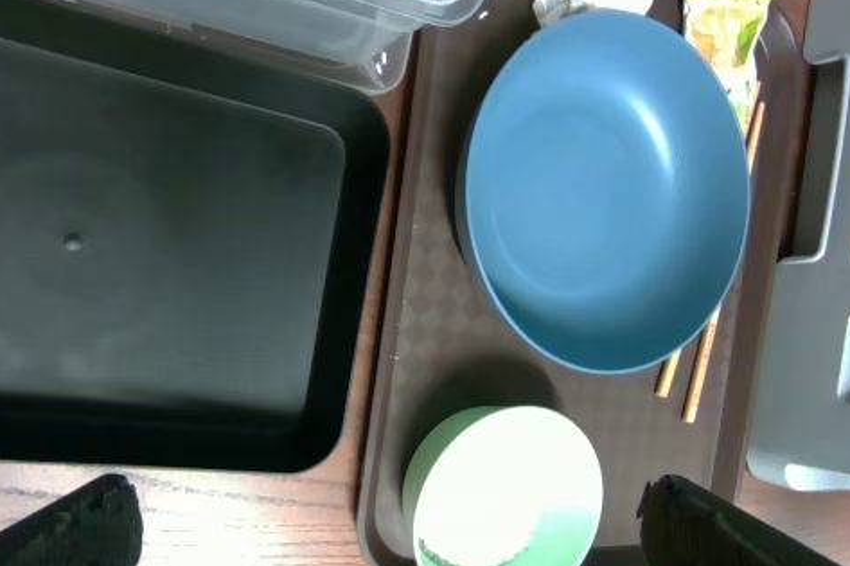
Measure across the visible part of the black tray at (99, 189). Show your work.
True span: about 19.3 cm
Opposite edges: (82, 461), (100, 19)
Span in pixels = sqrt((100 - 82)^2 + (461 - 19)^2) = 442 px
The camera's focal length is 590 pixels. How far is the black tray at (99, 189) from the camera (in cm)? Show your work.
Depth = focal length * true span / span in pixels = 590 * 19.3 / 442 = 25.8 cm
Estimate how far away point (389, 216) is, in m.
0.327
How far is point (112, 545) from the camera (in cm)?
8.9
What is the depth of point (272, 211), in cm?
30.3
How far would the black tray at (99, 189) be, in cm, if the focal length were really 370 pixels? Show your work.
Depth = focal length * true span / span in pixels = 370 * 19.3 / 442 = 16.2 cm
